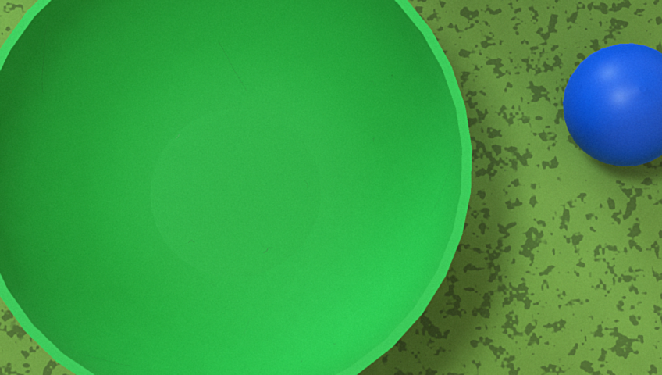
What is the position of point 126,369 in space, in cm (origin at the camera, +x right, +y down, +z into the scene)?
(-6.4, 5.8, 34.7)

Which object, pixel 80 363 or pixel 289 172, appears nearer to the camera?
pixel 80 363

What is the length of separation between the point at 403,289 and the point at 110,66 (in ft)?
0.424

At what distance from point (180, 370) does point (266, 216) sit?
2.63 inches

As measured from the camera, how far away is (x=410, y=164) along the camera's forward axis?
37.6 cm

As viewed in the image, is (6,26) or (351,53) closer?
(351,53)

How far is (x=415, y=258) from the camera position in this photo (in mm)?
360

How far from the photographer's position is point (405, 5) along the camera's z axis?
347 millimetres

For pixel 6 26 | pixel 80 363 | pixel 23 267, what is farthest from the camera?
pixel 6 26

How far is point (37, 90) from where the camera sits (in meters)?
0.366

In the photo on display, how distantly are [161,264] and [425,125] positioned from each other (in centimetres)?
10.6

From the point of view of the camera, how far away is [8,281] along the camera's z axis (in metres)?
0.335

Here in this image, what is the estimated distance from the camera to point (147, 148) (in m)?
0.398

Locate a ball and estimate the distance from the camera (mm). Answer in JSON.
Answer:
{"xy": [617, 105], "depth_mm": 364}

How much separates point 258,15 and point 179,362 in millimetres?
123

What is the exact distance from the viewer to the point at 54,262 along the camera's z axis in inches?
14.41

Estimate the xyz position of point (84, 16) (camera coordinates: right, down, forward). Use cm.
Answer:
(-8.2, -5.7, 36.7)

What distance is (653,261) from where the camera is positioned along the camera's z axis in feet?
1.299
